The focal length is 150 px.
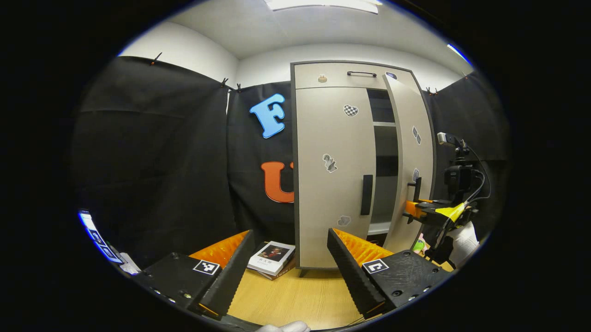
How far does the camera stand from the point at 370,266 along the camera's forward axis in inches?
2.48

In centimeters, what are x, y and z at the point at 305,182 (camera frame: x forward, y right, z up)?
(45.9, 3.8, -4.9)

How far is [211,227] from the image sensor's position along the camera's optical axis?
761mm

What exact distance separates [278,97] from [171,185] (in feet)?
2.94

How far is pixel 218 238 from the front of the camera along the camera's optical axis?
2.594 ft

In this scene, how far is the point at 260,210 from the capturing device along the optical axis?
0.95 meters

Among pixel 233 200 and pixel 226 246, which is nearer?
pixel 226 246

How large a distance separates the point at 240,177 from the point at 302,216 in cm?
62.0

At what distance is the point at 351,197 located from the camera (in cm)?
43.8

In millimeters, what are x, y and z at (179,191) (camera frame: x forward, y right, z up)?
(604, -601, -135)

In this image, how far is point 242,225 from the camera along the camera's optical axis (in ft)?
3.18

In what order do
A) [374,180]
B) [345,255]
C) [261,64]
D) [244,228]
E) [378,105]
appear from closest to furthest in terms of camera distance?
[345,255]
[374,180]
[378,105]
[244,228]
[261,64]

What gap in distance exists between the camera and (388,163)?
644 millimetres

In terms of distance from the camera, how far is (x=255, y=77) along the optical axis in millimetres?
1249

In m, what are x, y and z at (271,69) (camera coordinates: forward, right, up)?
(1.221, -0.233, 1.194)

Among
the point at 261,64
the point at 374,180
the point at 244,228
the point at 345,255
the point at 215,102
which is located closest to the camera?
the point at 345,255

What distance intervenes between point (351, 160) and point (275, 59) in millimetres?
1623

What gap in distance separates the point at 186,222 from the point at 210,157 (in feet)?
1.52

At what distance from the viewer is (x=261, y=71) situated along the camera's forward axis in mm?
1242

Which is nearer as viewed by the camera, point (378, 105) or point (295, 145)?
point (295, 145)

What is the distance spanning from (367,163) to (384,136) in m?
0.33

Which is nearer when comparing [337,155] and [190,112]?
[337,155]

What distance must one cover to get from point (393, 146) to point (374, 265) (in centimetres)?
76.1
